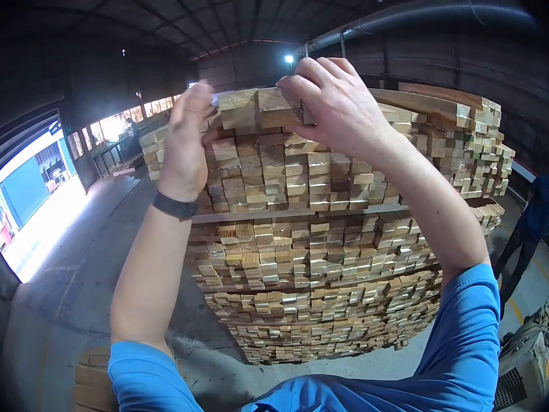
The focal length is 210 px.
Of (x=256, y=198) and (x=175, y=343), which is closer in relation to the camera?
(x=256, y=198)

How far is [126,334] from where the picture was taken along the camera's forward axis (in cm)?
19.2

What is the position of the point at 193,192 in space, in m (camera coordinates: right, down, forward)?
(-0.096, -0.016, 0.238)

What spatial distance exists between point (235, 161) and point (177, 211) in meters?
0.273

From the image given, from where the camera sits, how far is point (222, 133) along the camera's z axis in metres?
0.426

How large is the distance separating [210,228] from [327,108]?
49.6cm

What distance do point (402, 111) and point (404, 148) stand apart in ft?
0.895

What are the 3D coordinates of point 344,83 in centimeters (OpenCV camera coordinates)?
(7.5, -13.5, 19.4)

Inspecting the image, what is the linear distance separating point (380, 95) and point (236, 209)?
619mm

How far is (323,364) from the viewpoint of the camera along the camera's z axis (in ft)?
4.041

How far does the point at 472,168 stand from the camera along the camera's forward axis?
0.449 m

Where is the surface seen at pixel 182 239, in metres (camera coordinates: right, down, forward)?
(-0.119, 0.042, 0.251)

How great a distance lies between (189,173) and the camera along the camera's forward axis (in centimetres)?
21.5

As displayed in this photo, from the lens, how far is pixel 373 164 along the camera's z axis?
0.228 meters

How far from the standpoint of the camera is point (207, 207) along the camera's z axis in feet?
1.819

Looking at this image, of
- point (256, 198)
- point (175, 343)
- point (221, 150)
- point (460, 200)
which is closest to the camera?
point (460, 200)

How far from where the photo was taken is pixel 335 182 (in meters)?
0.485

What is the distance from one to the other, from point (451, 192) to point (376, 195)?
30.4 centimetres

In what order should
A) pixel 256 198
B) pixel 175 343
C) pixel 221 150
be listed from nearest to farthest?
pixel 221 150 < pixel 256 198 < pixel 175 343

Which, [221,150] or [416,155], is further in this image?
[221,150]

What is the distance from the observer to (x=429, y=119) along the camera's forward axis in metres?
0.376

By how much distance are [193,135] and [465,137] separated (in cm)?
67.7
